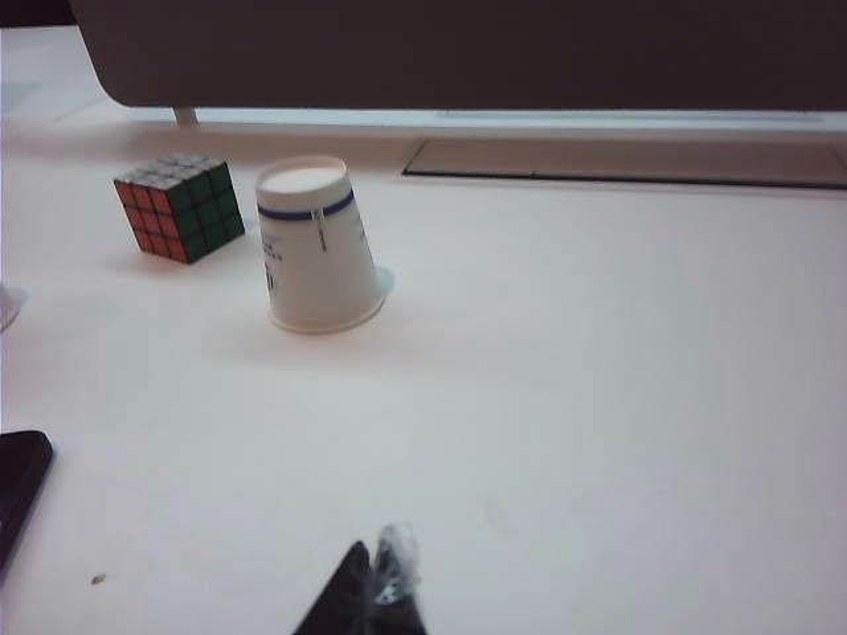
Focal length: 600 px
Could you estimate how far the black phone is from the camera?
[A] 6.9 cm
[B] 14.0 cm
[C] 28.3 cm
[C] 28.3 cm
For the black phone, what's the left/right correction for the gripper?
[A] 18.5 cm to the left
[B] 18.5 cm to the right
[A] 18.5 cm to the left
